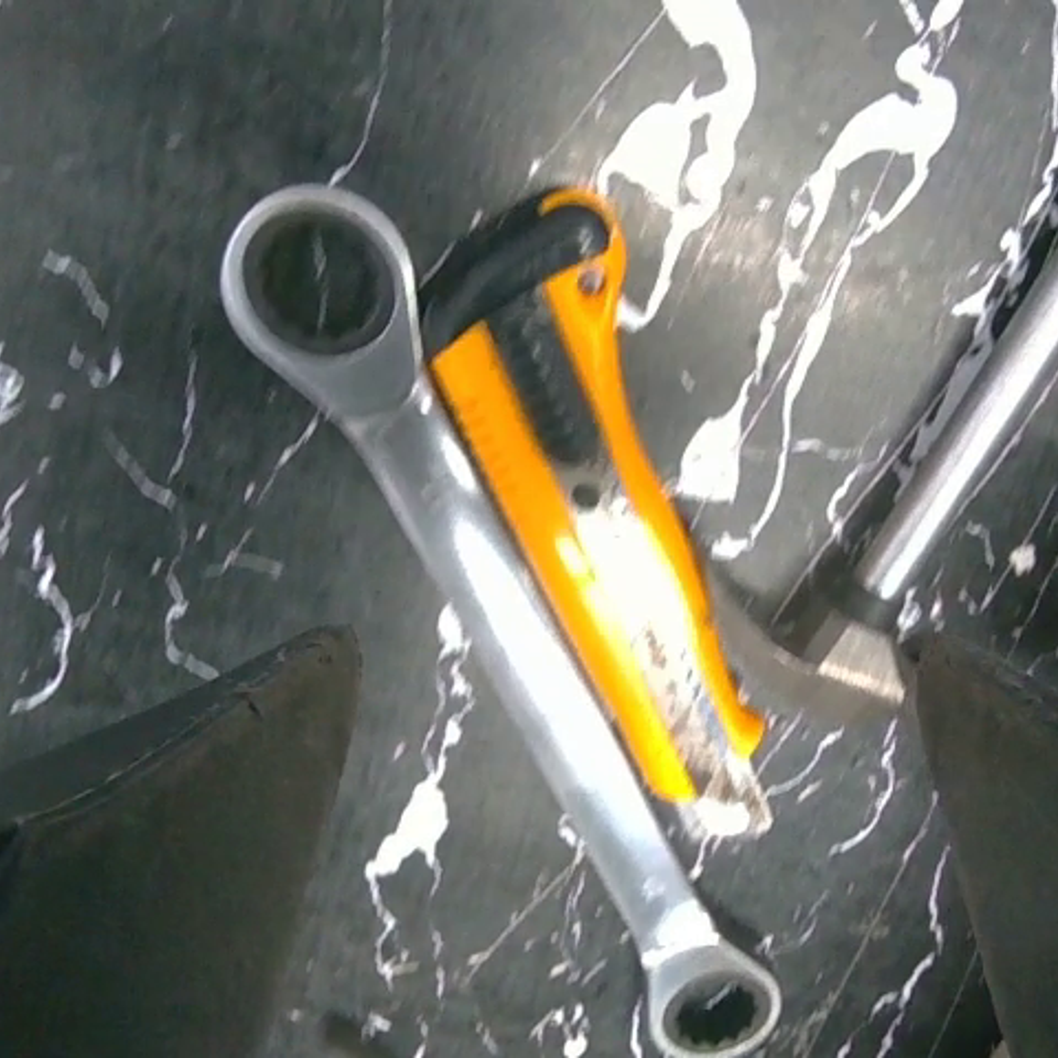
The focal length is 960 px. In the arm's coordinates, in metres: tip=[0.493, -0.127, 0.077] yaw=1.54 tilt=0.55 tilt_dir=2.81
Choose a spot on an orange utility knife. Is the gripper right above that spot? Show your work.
Orange utility knife: at (605, 554)
Where the gripper would land: (599, 556)
Gap right in the image ≈ 0.001 m
Gap up in the image ≈ 0.000 m
Image right, in the arm's axes = (cos(yaw), sin(yaw)) = (cos(1.54), sin(1.54)) = (0.031, 1.000)
Image up, in the arm's axes = (-sin(yaw), cos(yaw)) = (-1.000, 0.031)
Move = gap right × image right + gap up × image up = 0.001 × (0.031, 1.000) + 0.000 × (-1.000, 0.031) = (0.000, 0.001) m
Goal = tip + move = (0.493, -0.127) + (0.000, 0.001) = (0.493, -0.126) m
Distance to move = √(0.000² + 0.001²) = 0.001 m
Lined up (within 0.02 m)? 0.001 < 0.02, so yes
